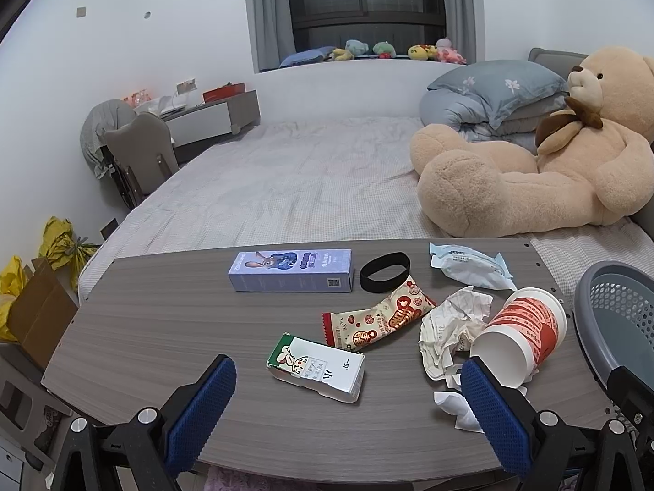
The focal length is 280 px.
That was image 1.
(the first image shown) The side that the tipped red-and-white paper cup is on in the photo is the right.
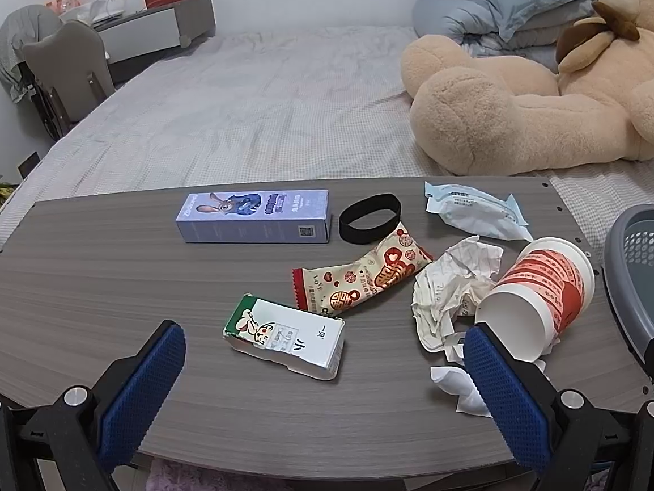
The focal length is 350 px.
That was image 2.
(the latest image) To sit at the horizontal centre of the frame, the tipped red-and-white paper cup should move left.
